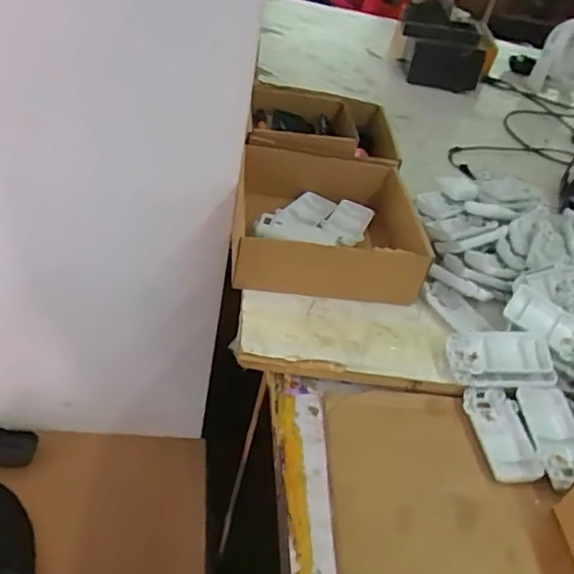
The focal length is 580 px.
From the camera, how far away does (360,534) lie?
1.498 feet

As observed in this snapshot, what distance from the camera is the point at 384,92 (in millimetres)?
994

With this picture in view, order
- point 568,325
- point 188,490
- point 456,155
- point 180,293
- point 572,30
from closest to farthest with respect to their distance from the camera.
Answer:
1. point 568,325
2. point 180,293
3. point 188,490
4. point 456,155
5. point 572,30

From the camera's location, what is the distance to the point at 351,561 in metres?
0.44

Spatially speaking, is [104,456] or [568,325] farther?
[104,456]

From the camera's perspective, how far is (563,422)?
53.6 centimetres

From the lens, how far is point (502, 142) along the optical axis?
0.98 metres

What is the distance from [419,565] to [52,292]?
50.1 cm

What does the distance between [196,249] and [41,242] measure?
17.6cm

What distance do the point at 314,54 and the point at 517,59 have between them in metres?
0.52

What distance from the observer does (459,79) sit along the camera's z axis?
1.15 m

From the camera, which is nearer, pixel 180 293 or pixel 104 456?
pixel 180 293

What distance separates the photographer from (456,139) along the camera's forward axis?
954 mm

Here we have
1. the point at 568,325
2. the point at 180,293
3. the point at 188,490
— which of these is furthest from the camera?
the point at 188,490

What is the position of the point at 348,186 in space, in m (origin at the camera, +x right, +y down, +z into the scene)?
(0.076, -0.125, 0.725)

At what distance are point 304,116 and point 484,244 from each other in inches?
12.05

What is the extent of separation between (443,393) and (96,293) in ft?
1.35

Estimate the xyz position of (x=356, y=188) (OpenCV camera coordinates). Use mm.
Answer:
(86, -122, 724)

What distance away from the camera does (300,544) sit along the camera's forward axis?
0.44 meters

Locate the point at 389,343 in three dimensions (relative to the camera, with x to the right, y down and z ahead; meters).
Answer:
(0.104, 0.057, 0.591)

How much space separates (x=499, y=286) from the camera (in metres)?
0.64

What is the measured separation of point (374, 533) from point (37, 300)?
47.8cm

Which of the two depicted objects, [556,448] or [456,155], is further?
[456,155]
